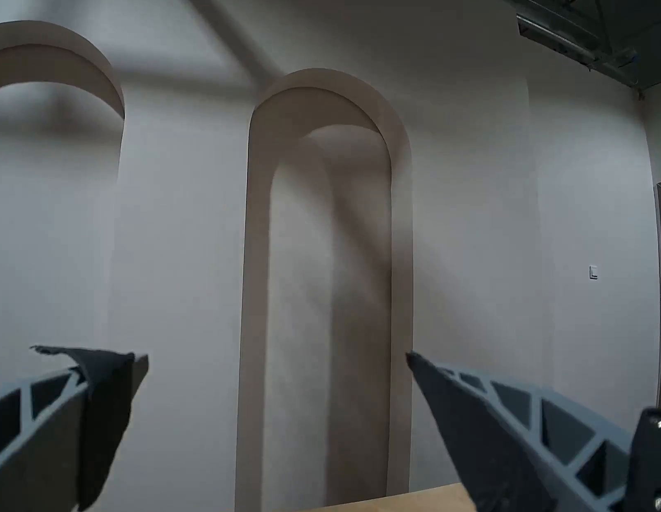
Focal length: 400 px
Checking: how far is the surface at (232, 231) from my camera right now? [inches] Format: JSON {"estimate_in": 60.5}
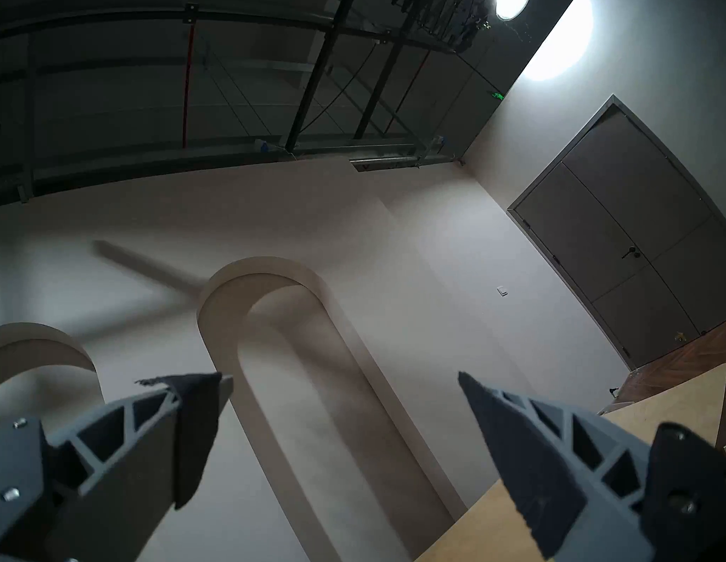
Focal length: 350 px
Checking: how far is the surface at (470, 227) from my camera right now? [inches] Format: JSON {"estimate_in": 133.0}
